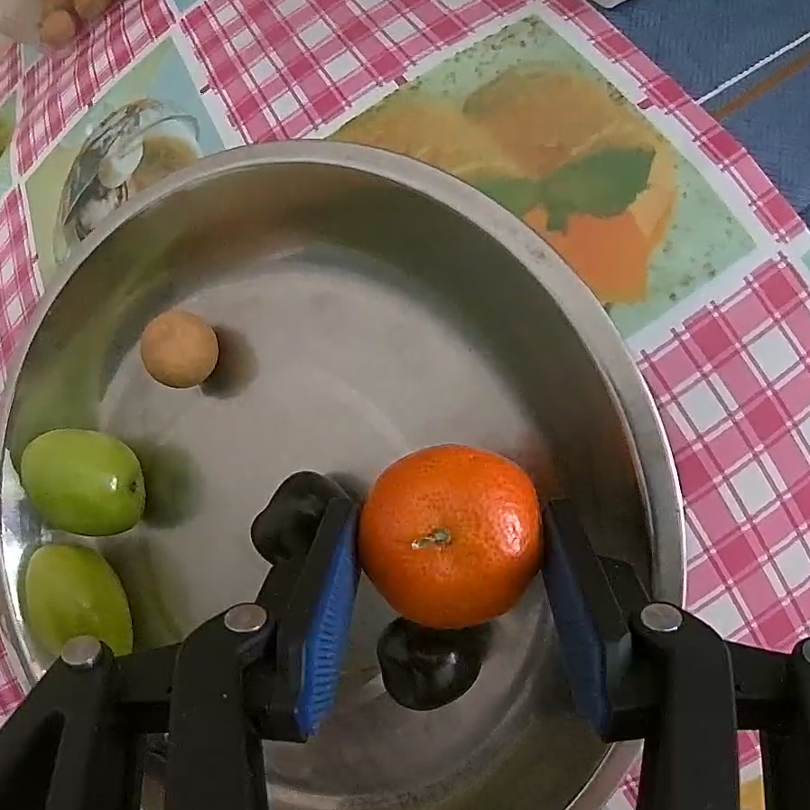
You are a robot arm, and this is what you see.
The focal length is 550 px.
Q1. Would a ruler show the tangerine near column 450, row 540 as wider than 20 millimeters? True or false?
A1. true

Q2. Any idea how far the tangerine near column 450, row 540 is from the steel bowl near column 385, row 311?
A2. 77 millimeters

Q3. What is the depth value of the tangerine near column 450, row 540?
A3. 99 millimeters

